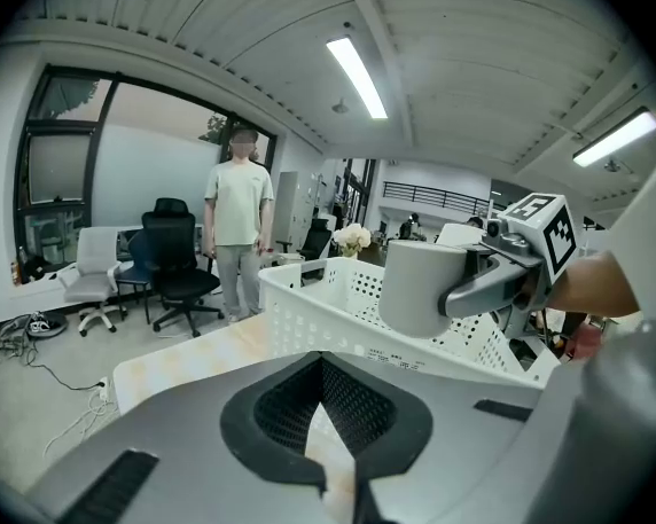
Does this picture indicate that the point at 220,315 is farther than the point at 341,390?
Yes

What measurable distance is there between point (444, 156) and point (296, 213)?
279.2 centimetres

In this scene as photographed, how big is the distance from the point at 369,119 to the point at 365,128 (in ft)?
1.009

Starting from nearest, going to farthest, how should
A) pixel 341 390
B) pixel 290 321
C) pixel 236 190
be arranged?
pixel 341 390, pixel 290 321, pixel 236 190

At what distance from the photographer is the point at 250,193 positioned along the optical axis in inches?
47.64

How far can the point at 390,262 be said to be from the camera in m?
0.169

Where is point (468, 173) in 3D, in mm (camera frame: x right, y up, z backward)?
(3889, 2450, -3824)

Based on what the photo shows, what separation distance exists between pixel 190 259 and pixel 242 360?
1660 mm

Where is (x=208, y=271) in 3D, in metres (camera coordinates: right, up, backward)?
(-1.176, -0.084, -1.489)

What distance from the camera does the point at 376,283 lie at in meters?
0.364

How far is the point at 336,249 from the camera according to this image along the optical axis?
4.484 m

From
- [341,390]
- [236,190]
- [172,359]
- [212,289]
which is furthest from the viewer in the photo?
[212,289]

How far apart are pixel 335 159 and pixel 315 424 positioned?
4.733 meters

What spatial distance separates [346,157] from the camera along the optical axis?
10.954ft

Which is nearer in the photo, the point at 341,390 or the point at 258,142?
the point at 341,390

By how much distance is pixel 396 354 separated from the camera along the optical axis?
4.73 inches

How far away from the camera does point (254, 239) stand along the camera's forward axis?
132.4 cm

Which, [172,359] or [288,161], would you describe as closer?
[172,359]

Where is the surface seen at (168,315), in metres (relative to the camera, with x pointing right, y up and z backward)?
(-1.444, -0.482, -1.174)

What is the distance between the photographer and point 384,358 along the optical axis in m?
0.125

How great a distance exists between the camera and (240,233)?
4.022ft

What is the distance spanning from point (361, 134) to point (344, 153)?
1.893ft

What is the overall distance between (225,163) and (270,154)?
81.07 inches
